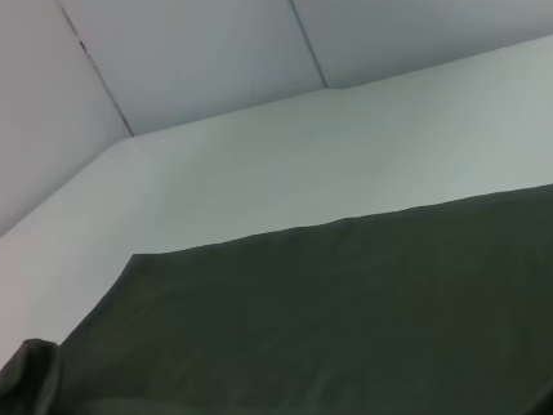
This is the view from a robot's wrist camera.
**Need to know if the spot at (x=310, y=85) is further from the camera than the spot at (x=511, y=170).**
yep

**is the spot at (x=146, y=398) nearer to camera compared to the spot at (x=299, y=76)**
yep

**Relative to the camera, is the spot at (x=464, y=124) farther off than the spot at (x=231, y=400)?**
yep

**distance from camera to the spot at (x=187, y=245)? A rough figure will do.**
roughly 0.79 meters

